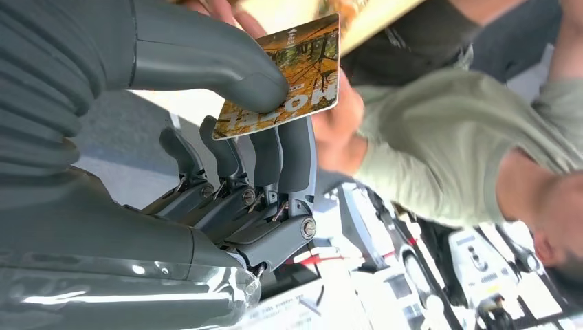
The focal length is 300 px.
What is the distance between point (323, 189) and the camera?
3.19m

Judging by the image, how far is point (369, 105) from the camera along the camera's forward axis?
2.689ft

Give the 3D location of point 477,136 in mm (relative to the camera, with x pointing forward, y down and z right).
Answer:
(632, -70, 402)

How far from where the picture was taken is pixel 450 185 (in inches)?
24.87

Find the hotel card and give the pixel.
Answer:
[311,67]

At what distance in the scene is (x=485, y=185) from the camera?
61.0cm

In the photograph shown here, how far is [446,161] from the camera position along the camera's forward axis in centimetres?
64.2

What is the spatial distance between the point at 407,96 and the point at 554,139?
0.31 metres

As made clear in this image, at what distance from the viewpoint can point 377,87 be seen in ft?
2.58

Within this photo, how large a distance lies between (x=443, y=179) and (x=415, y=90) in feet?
0.82

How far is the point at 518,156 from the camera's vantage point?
591 millimetres

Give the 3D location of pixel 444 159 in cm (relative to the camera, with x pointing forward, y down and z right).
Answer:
(64.4, -2.0, 33.7)

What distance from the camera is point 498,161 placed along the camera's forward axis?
1.967 feet

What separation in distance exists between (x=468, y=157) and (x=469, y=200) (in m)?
0.09
